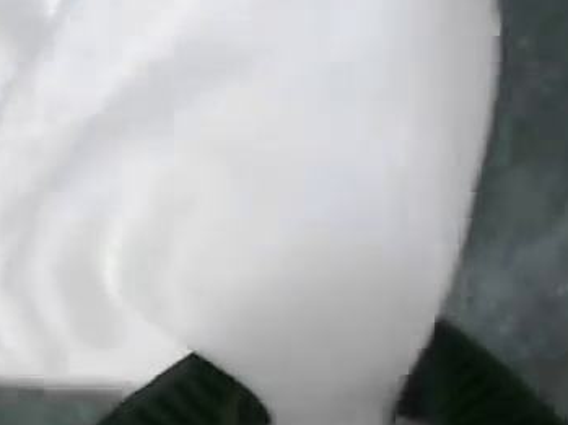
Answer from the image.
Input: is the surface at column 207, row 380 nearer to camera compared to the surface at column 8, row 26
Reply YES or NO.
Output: YES
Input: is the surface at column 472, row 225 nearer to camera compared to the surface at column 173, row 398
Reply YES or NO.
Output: NO
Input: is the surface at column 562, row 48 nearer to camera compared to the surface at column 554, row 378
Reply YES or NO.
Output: YES
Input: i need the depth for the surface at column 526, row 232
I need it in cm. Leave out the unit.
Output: 22.8
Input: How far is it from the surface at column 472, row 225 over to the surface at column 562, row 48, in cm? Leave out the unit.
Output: 5.9
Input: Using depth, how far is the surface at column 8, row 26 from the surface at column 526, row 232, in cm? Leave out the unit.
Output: 16.4
